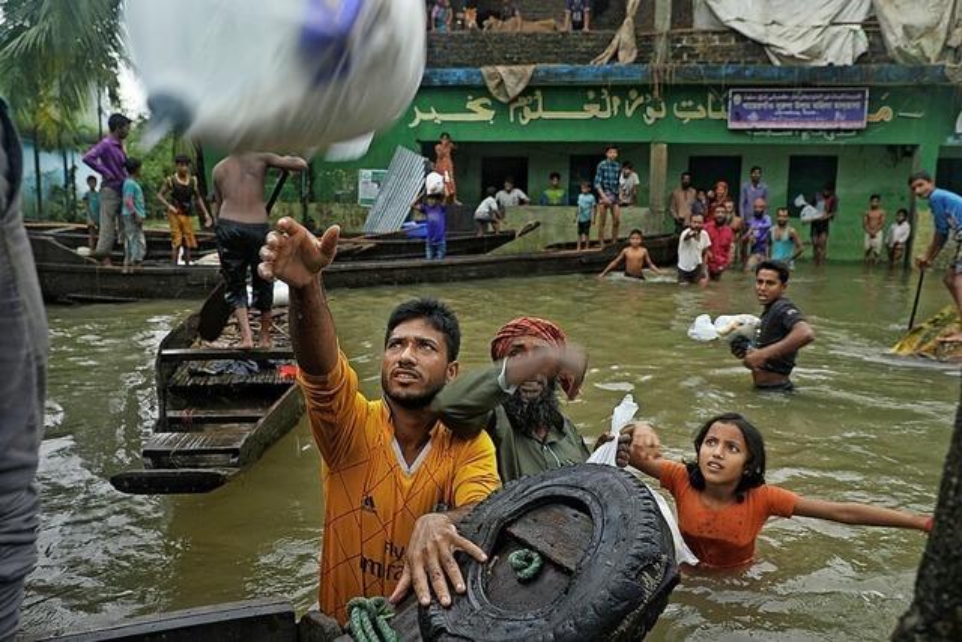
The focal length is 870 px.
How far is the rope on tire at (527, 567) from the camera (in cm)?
216.0
